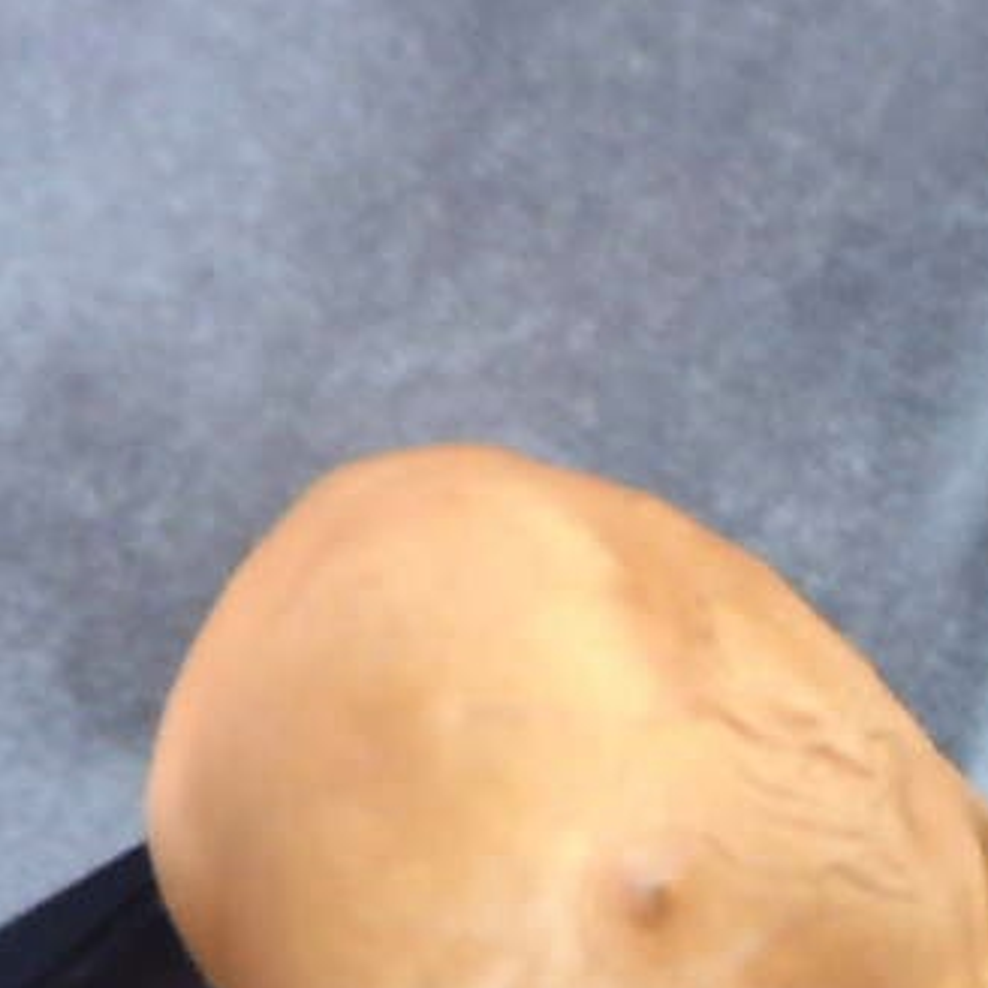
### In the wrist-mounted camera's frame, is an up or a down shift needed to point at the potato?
Shift up, then it points at the potato.

